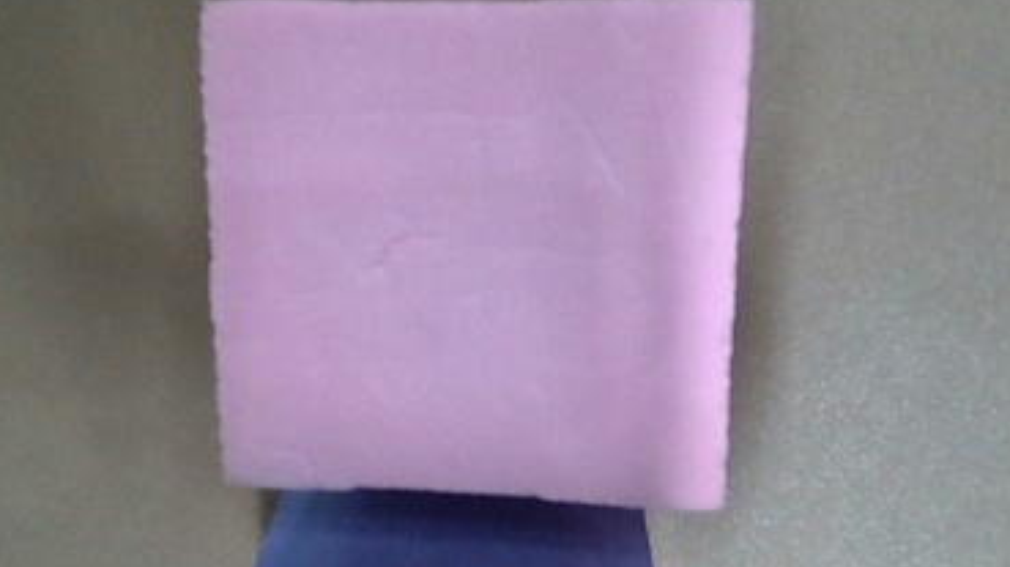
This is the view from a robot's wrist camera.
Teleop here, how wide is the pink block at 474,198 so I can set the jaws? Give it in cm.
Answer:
My estimate is 6.0 centimetres.
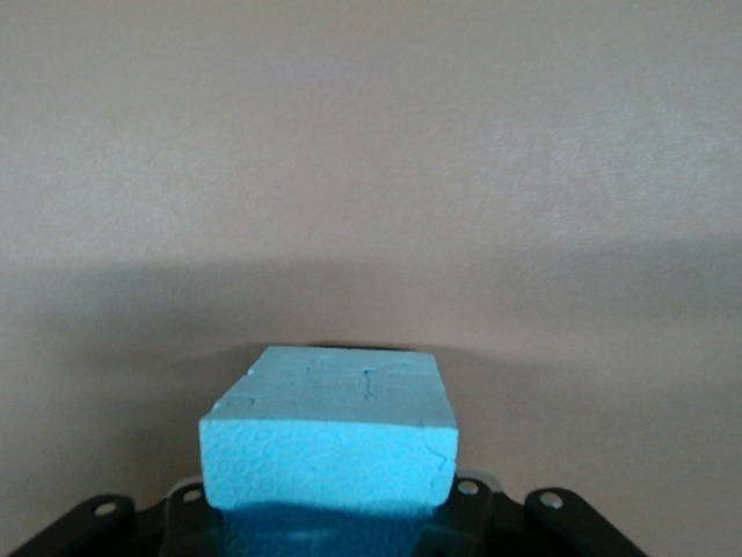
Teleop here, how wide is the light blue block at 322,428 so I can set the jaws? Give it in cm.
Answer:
My estimate is 5.8 centimetres.
